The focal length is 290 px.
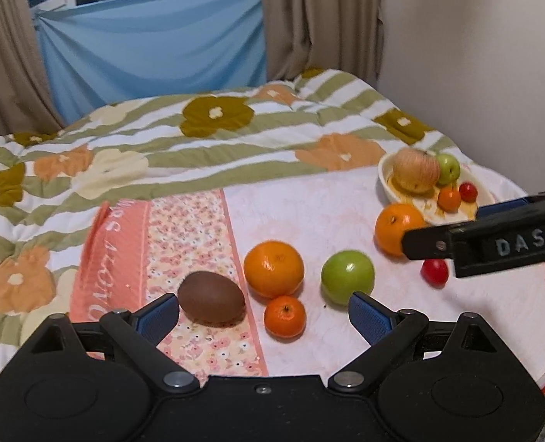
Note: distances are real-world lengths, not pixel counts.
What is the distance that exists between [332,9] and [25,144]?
1.528m

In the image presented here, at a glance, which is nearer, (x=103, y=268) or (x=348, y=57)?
(x=103, y=268)

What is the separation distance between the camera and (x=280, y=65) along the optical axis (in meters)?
1.277

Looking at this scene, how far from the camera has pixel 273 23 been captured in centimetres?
111.3

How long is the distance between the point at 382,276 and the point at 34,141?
145.1 centimetres

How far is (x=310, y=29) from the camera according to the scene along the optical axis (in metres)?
1.073

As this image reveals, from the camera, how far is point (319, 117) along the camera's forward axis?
93.0 centimetres

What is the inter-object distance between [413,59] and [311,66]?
1.683ft

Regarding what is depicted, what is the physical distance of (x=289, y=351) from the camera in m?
0.241

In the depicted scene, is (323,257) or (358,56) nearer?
(323,257)

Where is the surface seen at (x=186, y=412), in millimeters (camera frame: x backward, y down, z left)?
(-49, 40, 18)

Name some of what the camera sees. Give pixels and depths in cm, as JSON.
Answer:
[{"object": "blue curtain", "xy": [153, 52], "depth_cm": 118.1}]

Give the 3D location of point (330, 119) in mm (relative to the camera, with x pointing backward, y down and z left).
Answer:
(-926, -347, -198)

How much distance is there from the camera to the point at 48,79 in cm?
101.9

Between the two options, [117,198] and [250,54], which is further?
[250,54]

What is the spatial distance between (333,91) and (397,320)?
121.0 cm

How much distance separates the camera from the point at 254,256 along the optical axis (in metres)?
0.271

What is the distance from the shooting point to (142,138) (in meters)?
0.895
